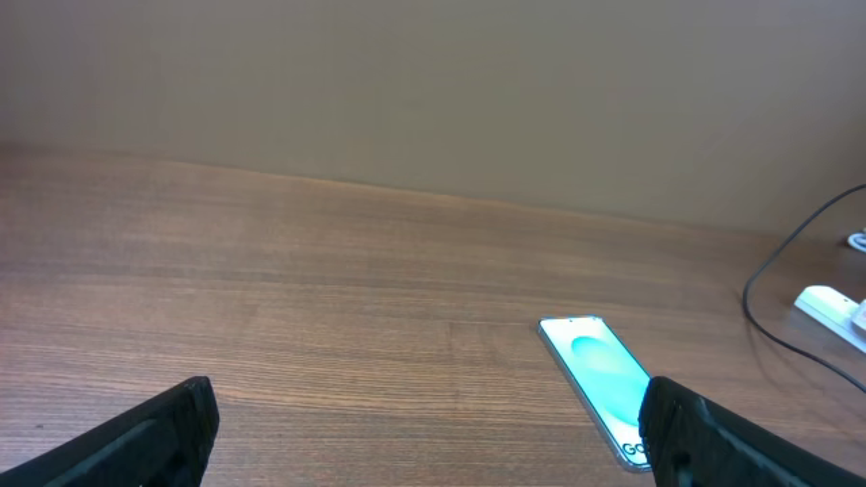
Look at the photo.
<question>you're the gripper. is the phone less than 10 cm from your fingertips?
A) No B) Yes</question>
<answer>A</answer>
